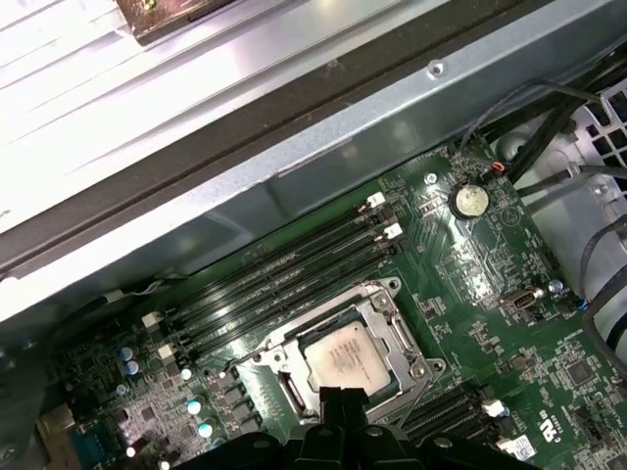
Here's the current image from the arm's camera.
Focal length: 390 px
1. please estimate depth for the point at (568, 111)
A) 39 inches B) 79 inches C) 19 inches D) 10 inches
D) 10 inches
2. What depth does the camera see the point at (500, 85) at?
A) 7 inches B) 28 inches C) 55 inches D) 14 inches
A) 7 inches
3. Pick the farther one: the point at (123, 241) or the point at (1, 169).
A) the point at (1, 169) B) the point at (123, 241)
A) the point at (1, 169)
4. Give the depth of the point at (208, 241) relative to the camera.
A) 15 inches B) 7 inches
B) 7 inches
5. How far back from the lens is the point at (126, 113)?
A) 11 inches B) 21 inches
A) 11 inches
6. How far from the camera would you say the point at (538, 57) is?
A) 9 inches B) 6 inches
B) 6 inches
